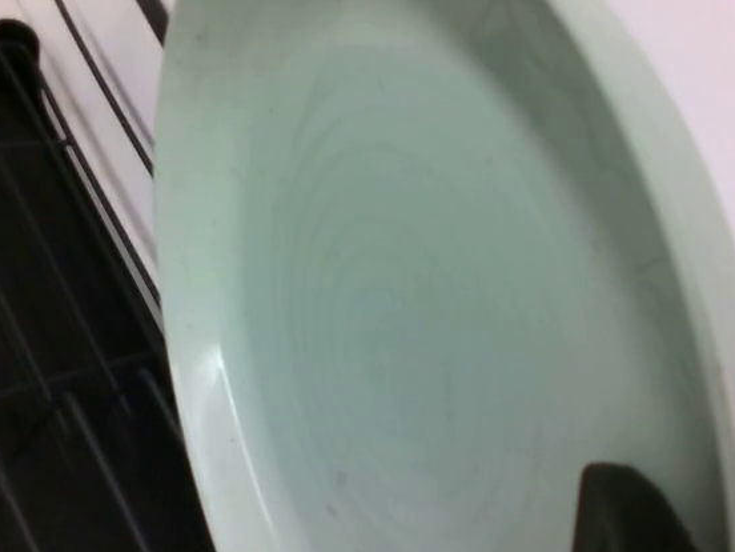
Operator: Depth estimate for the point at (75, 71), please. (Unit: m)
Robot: Its depth is about 0.403 meters.
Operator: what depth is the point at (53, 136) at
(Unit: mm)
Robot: Its depth is about 378 millimeters.
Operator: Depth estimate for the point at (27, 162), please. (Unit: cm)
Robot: Roughly 36.3 centimeters.
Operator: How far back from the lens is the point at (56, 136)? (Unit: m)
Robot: Estimated at 0.379 meters.
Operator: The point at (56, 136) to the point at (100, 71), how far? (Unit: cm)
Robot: My estimate is 5.1 centimeters.
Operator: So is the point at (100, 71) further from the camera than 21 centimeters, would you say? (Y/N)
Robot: Y.
